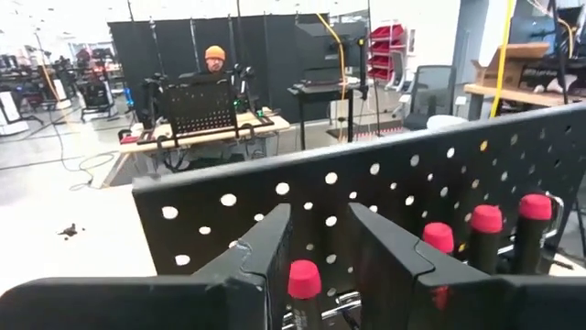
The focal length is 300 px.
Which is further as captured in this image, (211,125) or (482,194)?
(211,125)

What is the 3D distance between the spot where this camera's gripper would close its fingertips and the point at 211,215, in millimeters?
52

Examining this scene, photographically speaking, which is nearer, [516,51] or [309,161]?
[309,161]

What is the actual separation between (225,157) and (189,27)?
1.861 m

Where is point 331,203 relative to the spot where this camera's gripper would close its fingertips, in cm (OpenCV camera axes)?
(0.9, -0.1, 4.2)

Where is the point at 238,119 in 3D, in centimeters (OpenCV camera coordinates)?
(-45.3, -38.6, 236.5)

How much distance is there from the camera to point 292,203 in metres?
0.144

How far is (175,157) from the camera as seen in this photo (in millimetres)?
2449

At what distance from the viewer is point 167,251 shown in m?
0.129

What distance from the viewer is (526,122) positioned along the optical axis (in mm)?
182

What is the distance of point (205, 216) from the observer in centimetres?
13.0

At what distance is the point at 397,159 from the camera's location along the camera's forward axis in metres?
0.157

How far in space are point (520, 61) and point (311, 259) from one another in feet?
7.689

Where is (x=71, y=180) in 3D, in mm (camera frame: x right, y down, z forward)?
(-2481, 133, 3258)

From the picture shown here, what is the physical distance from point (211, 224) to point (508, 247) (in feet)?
0.669

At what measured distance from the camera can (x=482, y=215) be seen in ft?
0.512

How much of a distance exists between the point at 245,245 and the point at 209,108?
219.4 cm

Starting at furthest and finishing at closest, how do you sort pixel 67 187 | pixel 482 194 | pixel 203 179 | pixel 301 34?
pixel 67 187
pixel 301 34
pixel 482 194
pixel 203 179

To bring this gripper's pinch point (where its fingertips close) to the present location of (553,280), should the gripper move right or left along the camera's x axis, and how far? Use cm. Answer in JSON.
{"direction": "right", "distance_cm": 2.3}

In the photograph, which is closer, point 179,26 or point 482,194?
point 482,194

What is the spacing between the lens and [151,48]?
11.085 ft

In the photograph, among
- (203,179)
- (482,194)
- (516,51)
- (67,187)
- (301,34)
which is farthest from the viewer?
(67,187)

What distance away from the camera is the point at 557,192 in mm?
219

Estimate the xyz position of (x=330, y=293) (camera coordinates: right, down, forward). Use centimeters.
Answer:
(2.1, 7.4, 17.4)

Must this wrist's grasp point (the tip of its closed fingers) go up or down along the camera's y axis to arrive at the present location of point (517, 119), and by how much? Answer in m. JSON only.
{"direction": "up", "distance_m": 0.049}

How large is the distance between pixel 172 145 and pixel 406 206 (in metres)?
2.184

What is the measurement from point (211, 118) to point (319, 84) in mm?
965
